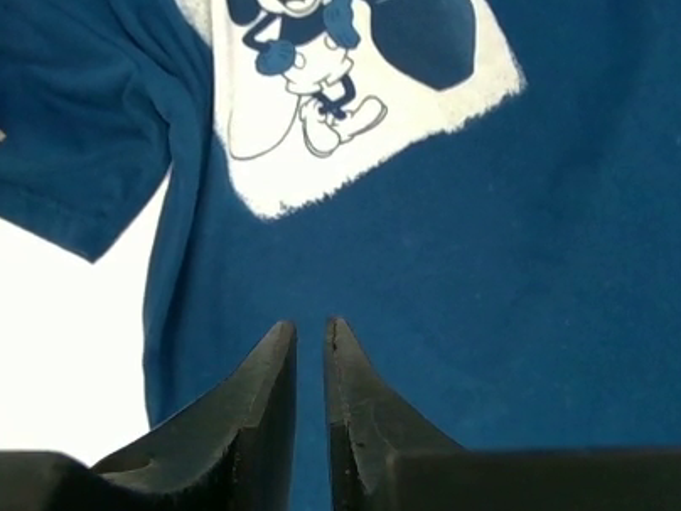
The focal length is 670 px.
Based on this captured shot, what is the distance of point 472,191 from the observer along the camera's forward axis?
36.8 centimetres

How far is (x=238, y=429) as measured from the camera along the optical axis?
0.088m

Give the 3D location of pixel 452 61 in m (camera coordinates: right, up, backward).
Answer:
(0.062, 0.107, -0.368)

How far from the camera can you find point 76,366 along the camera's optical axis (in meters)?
0.391

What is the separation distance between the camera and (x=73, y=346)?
392mm

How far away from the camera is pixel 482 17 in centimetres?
36.6

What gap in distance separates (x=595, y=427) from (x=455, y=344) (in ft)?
0.286

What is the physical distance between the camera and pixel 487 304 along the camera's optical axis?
368mm

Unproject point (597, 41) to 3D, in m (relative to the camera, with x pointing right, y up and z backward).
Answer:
(0.140, 0.117, -0.361)

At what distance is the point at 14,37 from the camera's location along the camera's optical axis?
386 mm

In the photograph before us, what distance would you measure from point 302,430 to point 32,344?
169 mm

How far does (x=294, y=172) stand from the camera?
0.377 m

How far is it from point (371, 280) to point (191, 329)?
0.352 feet

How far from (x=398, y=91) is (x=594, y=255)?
139 mm

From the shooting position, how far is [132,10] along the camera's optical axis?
37.9 centimetres

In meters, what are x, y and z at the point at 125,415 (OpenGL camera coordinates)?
(-0.126, -0.094, -0.389)

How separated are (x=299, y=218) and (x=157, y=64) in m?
0.120

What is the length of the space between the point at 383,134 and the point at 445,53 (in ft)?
0.185
